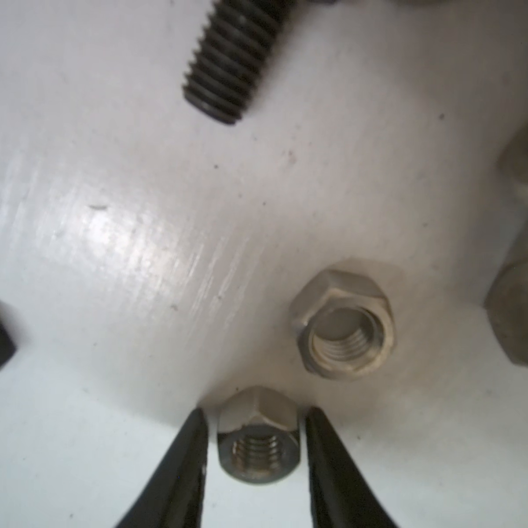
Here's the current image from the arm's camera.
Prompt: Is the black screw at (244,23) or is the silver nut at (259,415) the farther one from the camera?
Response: The silver nut.

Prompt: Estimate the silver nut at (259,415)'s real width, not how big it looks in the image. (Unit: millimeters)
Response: About 24 mm.

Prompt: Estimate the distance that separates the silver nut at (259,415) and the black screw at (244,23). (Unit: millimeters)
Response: About 85 mm.

